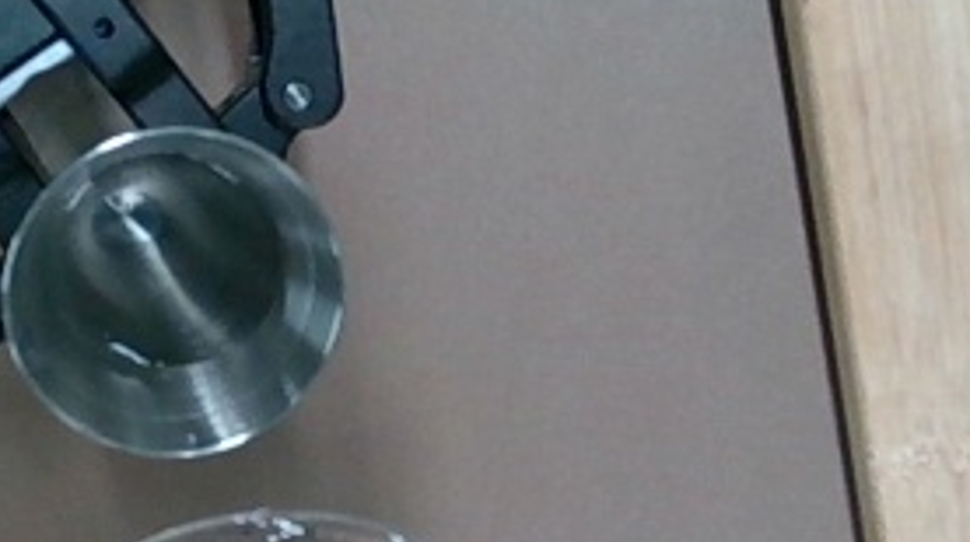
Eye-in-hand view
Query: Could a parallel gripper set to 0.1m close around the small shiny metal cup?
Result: Yes
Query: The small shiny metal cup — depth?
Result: 0.174m
